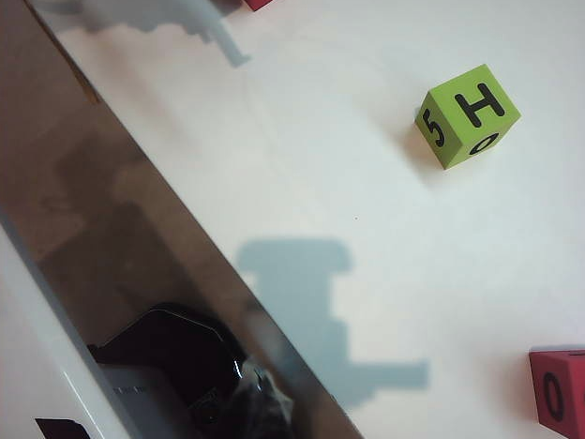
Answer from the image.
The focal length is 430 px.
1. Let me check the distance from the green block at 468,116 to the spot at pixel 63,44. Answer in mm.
376
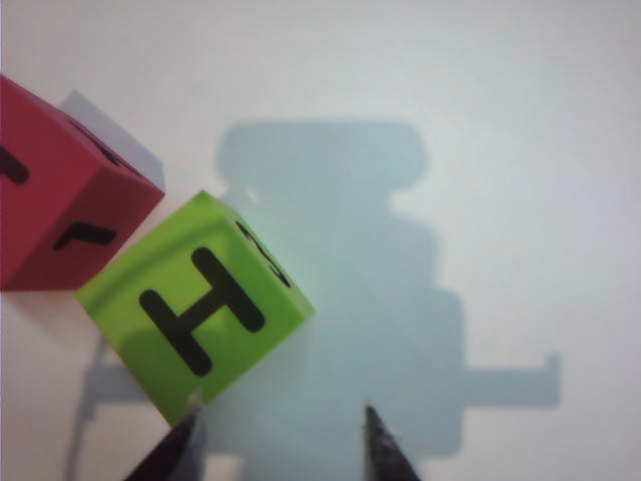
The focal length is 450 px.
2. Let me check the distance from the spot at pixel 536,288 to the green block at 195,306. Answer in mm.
132
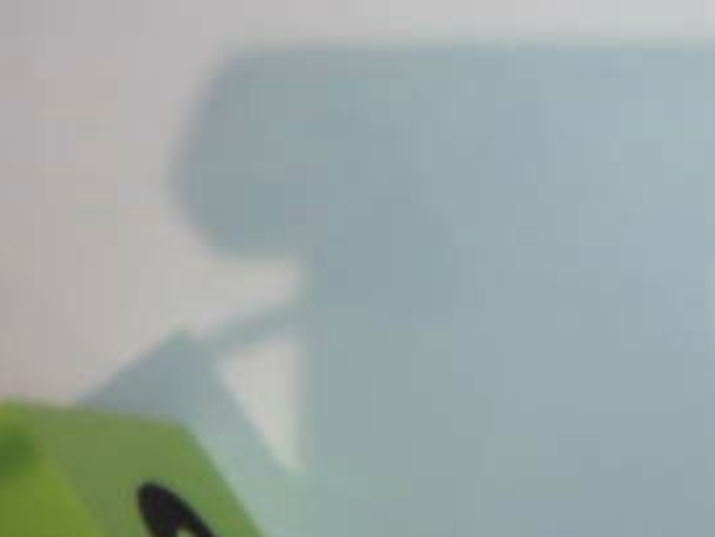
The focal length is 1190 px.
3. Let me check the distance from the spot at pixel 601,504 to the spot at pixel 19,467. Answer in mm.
72
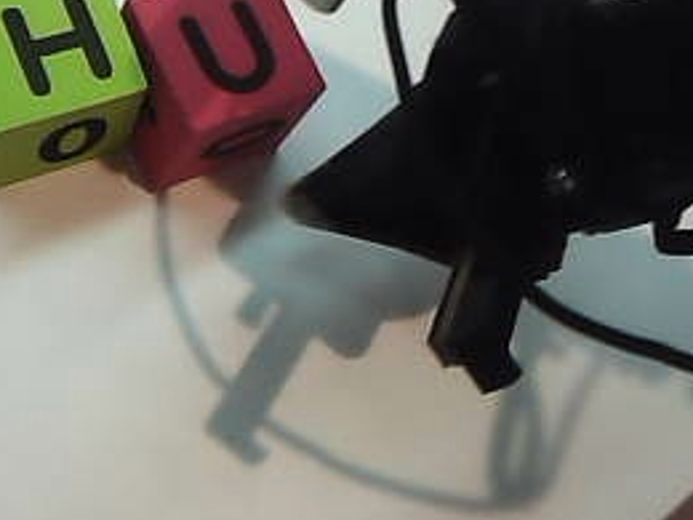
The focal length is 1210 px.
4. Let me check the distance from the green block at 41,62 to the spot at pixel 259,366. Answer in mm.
123
